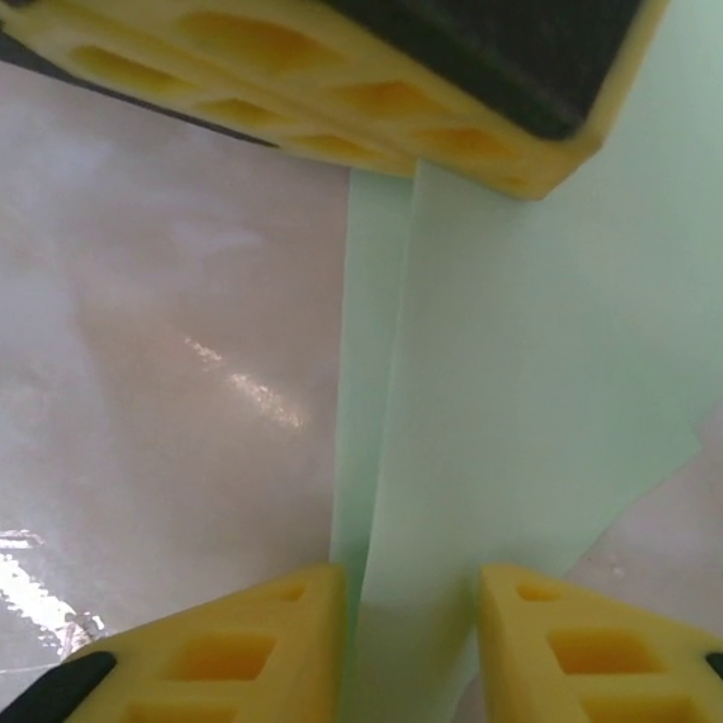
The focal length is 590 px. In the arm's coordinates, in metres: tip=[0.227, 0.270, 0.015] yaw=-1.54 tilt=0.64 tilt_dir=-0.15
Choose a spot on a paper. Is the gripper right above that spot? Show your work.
Paper: pixel (576, 302)
Where the gripper would land: (408, 584)
Offset right in the image ≈ 0.032 m
Offset up in the image ≈ 0.051 m
Image right, in the arm's axes = (cos(yaw), sin(yaw)) = (cos(-1.54), sin(-1.54)) = (0.031, -1.000)
Image up, in the arm's axes = (-sin(yaw), cos(yaw)) = (1.000, 0.031)
Move = offset right × image right + offset up × image up = 0.032 × (0.031, -1.000) + 0.051 × (1.000, 0.031) = (0.052, -0.030) m
Goal = tip + move = (0.227, 0.270) + (0.052, -0.030) = (0.279, 0.240) m
Distance to move = √(0.052² + (-0.030)²) = 0.060 m
Lined up (within 0.02 m)? 0.060 ≥ 0.02, so no
